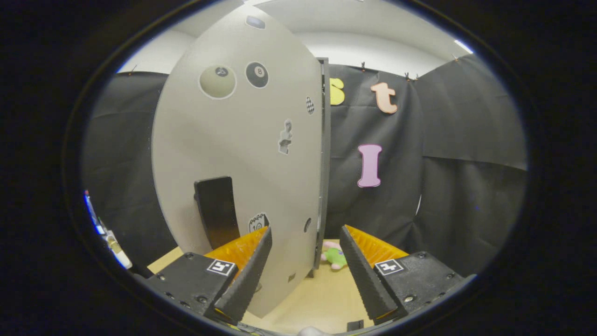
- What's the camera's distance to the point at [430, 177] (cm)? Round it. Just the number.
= 74
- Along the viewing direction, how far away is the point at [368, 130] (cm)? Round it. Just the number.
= 90
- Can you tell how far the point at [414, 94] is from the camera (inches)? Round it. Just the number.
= 30
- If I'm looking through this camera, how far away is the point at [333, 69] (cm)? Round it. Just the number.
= 87
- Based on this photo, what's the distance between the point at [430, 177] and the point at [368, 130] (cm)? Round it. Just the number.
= 59
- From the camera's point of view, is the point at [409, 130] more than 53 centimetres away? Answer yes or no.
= yes
